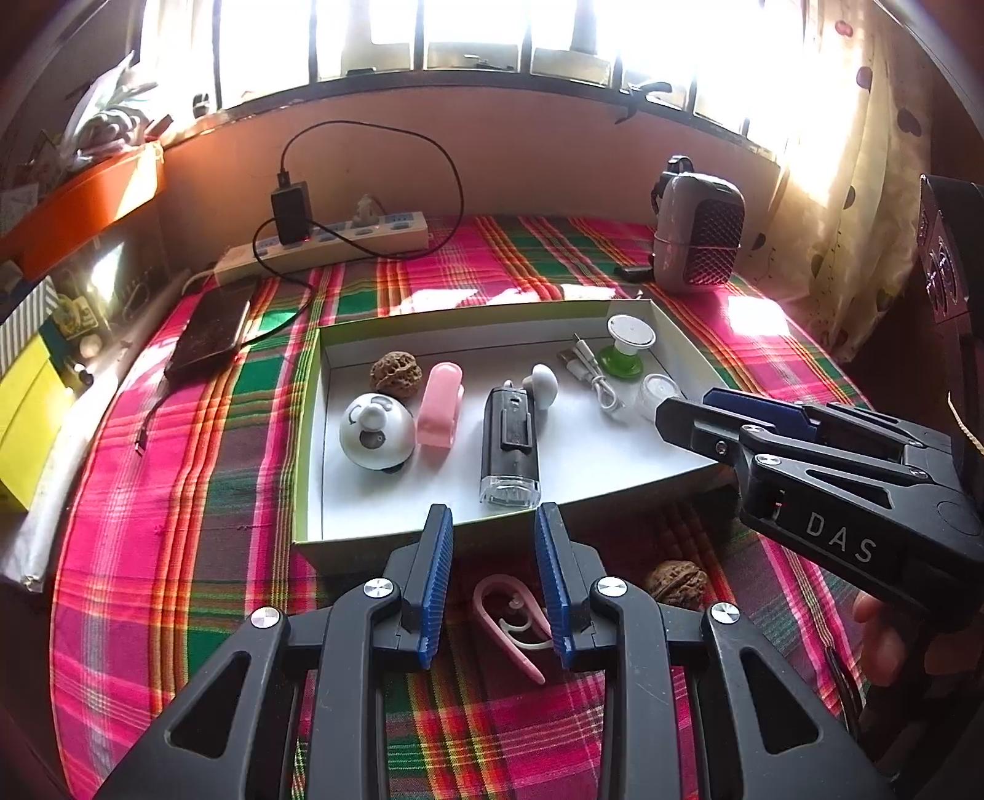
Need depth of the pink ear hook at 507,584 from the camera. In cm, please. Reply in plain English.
In this image, the depth of the pink ear hook at 507,584 is roughly 14.1 centimeters.

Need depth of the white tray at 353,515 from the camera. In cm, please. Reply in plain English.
In this image, the depth of the white tray at 353,515 is roughly 17.2 centimeters.

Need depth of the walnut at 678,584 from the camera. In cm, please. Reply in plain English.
In this image, the depth of the walnut at 678,584 is roughly 13.5 centimeters.

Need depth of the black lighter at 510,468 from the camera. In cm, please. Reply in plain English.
In this image, the depth of the black lighter at 510,468 is roughly 17.1 centimeters.

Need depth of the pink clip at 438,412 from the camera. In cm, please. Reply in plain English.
In this image, the depth of the pink clip at 438,412 is roughly 19.1 centimeters.

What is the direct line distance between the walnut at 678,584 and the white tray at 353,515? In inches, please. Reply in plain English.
From the walnut at 678,584 to the white tray at 353,515 it is 6.0 inches.

